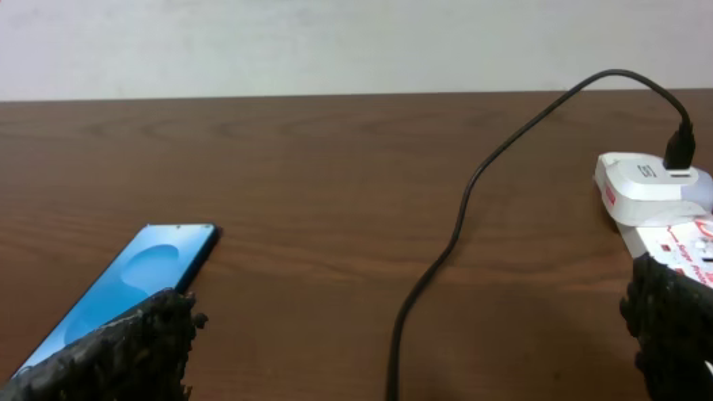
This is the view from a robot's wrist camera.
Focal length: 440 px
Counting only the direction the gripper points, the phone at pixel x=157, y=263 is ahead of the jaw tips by 20.5 cm.
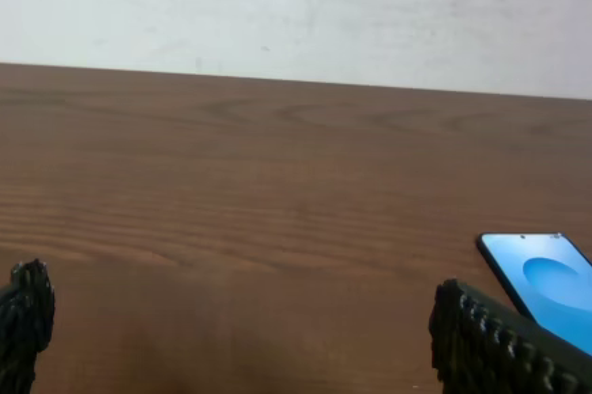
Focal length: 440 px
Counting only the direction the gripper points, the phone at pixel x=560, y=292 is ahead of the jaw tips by 16.3 cm.
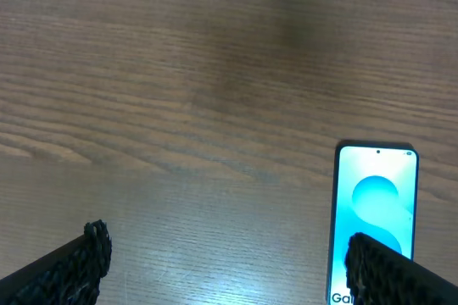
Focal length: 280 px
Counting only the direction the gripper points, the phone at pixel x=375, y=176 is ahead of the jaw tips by 15.1 cm.
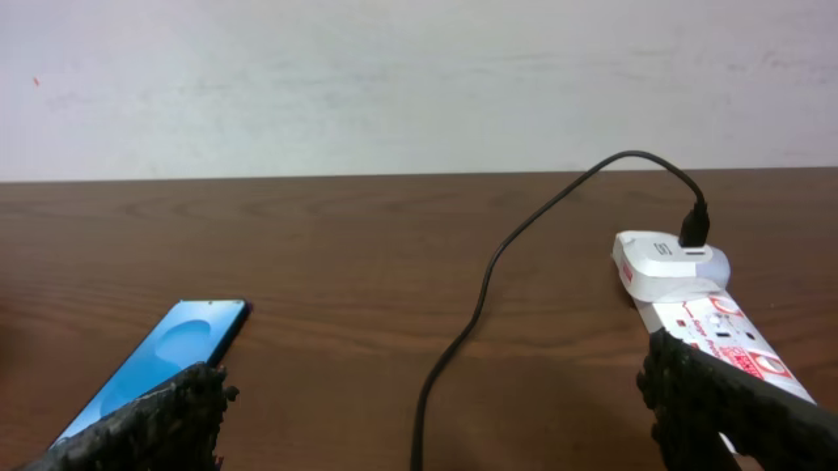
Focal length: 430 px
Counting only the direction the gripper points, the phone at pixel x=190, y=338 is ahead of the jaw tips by 20.5 cm.
